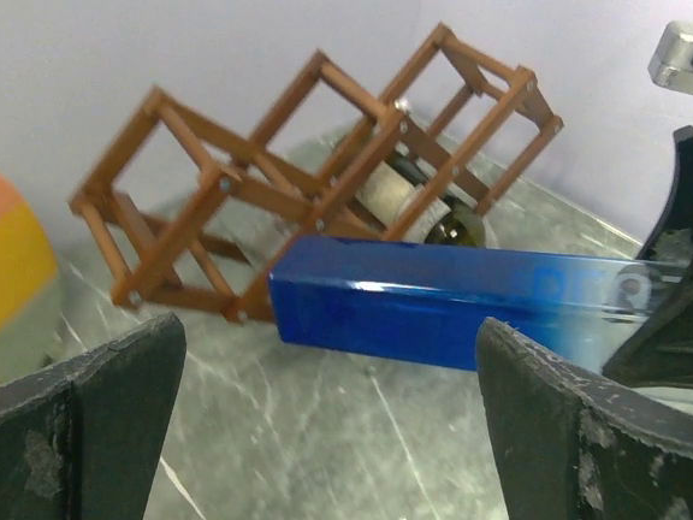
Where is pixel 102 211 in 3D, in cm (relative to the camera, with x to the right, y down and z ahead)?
(-20.3, -4.0, 43.2)

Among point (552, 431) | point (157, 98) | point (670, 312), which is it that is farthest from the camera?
point (157, 98)

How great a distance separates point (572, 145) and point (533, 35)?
161mm

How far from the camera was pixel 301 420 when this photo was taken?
0.473m

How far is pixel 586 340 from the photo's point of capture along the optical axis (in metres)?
0.282

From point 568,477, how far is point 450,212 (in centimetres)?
45.9

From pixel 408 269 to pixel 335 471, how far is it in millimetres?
213

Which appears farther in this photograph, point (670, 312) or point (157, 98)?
point (157, 98)

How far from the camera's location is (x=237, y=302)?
446 millimetres

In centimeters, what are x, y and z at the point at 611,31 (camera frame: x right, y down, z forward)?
(32.5, -27.9, 63.1)

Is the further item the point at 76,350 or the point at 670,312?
the point at 76,350

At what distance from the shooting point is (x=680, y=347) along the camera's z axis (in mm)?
249

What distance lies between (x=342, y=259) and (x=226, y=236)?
319 millimetres

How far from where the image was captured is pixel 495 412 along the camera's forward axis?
0.422 feet

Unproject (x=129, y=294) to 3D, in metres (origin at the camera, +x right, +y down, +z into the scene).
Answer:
(-0.159, 0.025, 0.379)

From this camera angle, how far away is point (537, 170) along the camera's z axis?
0.800 metres

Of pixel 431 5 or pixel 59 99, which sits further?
pixel 431 5

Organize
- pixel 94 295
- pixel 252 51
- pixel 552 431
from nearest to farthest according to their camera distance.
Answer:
pixel 552 431, pixel 94 295, pixel 252 51

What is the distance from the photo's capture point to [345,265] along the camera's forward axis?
1.127 feet

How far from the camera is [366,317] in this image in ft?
1.090

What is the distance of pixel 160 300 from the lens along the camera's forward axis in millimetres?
405

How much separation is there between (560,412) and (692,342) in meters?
0.204

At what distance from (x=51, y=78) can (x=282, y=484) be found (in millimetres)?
448
